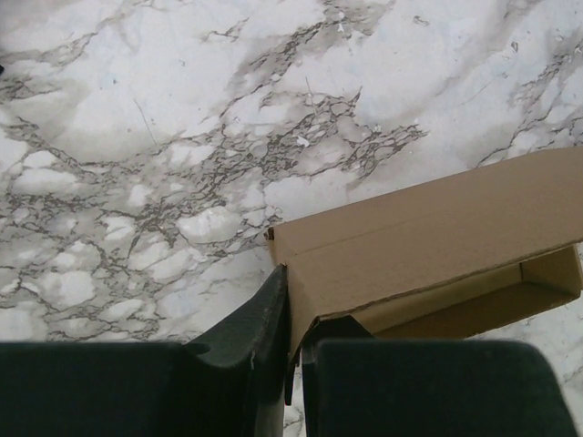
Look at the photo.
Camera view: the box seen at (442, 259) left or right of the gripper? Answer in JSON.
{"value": "right"}
